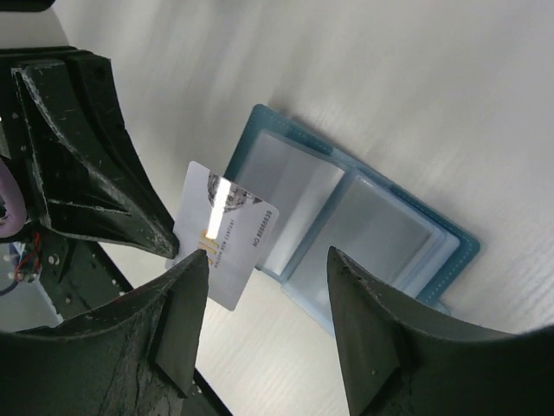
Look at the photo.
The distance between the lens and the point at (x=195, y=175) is 17.8 centimetres.
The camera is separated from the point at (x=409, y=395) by 6.3 centimetres.
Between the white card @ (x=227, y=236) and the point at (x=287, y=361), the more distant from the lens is the point at (x=287, y=361).
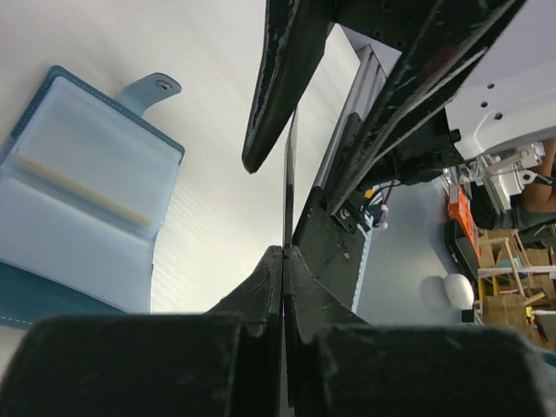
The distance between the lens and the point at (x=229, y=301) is 8.8 centimetres.
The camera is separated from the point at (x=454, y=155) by 38.9 centimetres.
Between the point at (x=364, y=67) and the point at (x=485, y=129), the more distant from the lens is the point at (x=364, y=67).
